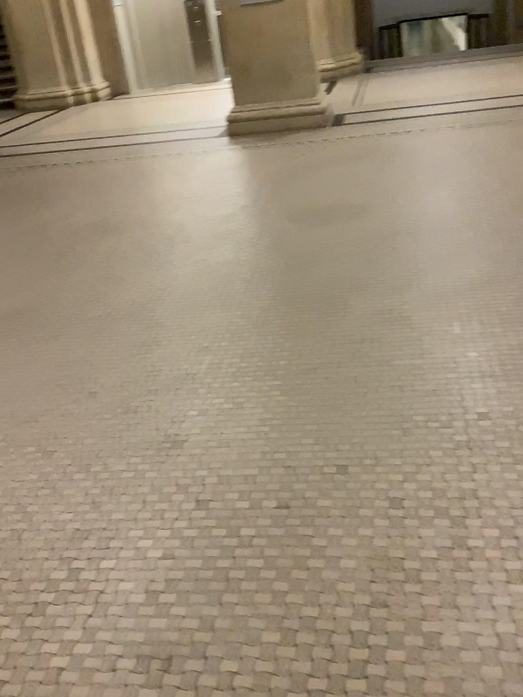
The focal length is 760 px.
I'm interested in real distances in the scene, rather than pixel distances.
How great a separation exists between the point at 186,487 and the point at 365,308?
4.40ft

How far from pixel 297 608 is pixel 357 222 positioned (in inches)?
116

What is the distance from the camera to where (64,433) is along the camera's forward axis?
2653mm

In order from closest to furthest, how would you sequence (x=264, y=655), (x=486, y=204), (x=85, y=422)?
1. (x=264, y=655)
2. (x=85, y=422)
3. (x=486, y=204)

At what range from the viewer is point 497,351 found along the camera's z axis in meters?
2.77

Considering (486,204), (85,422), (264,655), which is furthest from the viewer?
(486,204)

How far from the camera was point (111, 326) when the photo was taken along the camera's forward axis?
3478mm

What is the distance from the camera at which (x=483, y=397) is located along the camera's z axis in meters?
2.50

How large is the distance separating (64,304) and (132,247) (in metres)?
0.84

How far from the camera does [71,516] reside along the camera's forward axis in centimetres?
223

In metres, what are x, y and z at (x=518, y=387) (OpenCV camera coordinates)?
(0.87, 0.13, 2.52)

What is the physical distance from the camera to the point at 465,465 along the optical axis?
219 cm

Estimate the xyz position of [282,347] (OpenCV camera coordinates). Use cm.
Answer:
(9, 0, 304)

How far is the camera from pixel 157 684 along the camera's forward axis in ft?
5.43

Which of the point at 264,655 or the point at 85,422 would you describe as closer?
the point at 264,655

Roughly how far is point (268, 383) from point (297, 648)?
4.00 ft

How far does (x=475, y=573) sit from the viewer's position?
71.3 inches

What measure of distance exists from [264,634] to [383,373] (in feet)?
4.02

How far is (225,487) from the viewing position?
2258 mm

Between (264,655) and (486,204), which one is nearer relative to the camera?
(264,655)

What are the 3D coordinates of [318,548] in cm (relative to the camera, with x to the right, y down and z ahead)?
(15, 51, 197)

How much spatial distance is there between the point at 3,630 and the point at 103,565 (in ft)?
0.91
